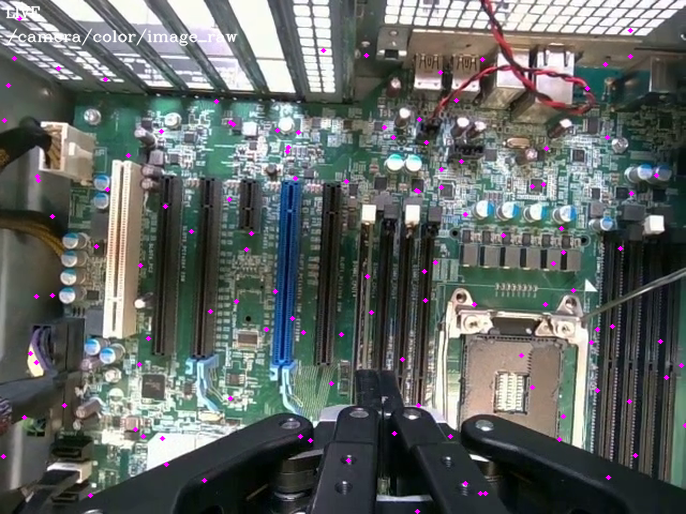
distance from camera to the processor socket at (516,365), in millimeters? 213 mm.
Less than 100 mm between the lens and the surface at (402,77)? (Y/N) N.
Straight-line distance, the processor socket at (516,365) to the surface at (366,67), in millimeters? 169 mm.
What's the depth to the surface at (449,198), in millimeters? 215 mm.
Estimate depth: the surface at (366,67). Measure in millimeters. 212 mm.
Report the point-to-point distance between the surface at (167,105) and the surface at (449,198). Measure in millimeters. 152 mm.
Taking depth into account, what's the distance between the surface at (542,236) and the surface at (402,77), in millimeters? 107 mm.
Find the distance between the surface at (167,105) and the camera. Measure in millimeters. 216 mm.
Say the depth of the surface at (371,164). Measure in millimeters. 215 mm.
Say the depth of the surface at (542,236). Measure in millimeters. 213 mm.
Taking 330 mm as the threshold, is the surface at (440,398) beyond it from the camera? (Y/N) N.
